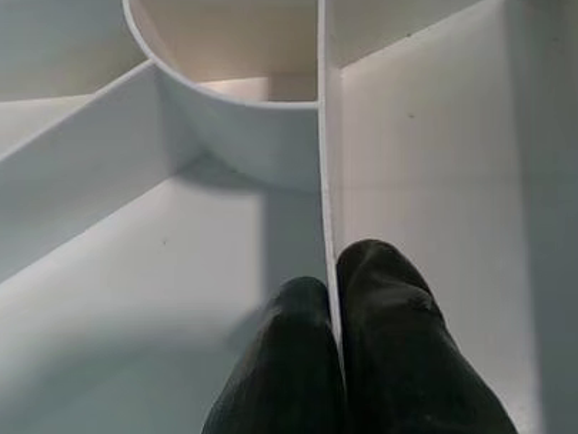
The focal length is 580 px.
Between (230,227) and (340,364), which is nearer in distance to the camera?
(340,364)

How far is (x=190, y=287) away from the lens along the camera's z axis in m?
0.135

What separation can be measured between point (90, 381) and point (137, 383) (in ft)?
0.039

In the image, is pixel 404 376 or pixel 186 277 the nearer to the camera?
pixel 404 376

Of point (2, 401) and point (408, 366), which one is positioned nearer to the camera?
point (408, 366)

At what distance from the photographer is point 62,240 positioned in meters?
0.145

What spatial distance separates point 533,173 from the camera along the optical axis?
123 millimetres

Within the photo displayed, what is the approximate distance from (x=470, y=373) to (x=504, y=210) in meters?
0.062

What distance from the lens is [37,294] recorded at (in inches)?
5.70

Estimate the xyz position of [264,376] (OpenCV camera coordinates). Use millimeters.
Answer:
(-3, 18, 67)

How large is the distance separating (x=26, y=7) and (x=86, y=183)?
44mm

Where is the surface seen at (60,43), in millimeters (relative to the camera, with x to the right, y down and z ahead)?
(-57, -43, 142)

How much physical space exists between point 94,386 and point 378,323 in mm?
86

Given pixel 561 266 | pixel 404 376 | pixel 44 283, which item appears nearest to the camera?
pixel 404 376

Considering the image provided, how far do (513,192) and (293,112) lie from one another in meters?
0.050

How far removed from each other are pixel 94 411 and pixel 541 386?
0.094m

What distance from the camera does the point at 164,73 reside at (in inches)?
4.65

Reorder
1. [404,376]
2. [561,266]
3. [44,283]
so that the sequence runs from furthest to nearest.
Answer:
[44,283] → [561,266] → [404,376]

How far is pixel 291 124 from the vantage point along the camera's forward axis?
0.371ft

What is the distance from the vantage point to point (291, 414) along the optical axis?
6.2 cm

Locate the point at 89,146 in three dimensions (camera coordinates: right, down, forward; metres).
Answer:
(-0.043, -0.015, 0.125)

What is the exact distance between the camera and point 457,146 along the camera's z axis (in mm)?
129

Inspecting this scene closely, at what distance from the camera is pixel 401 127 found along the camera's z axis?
5.24 inches
